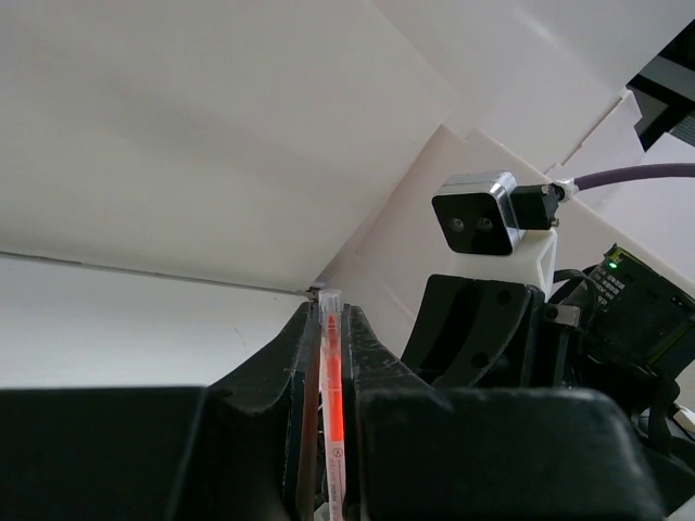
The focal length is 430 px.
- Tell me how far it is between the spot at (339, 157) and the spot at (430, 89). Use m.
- 0.216 m
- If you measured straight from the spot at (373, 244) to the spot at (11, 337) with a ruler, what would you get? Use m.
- 0.721 m
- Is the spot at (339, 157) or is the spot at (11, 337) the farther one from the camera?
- the spot at (339, 157)
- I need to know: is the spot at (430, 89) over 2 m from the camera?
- nope
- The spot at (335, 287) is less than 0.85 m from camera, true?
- nope
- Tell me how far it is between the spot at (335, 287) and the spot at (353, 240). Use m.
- 0.135 m
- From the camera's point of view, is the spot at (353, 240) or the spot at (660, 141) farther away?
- the spot at (660, 141)
